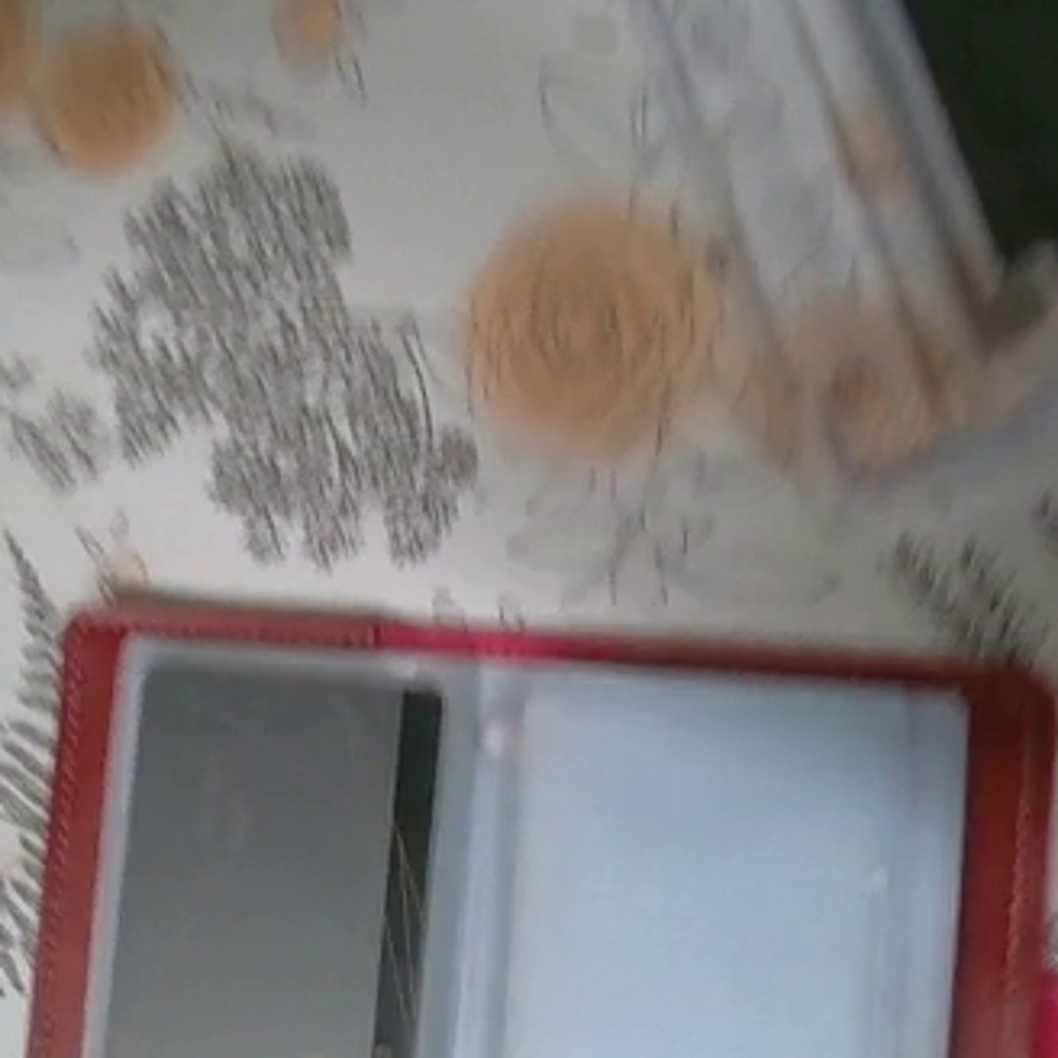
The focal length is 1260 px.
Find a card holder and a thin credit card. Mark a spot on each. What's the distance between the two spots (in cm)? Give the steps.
Card holder: pixel (456, 946), depth ≈ 19.3 cm
Thin credit card: pixel (285, 788), depth ≈ 20.5 cm
Offset in the image plane ≈ 3.6 cm
Depth offset = 20.5 − 19.3 = 1.2 cm
Straight-line distance = √(offset in the image plane² + depth offset²) = √(3.6² + 1.2²) = 3.8 cm
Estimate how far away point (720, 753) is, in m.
0.181
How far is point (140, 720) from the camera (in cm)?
21.6
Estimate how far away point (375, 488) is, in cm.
21.1
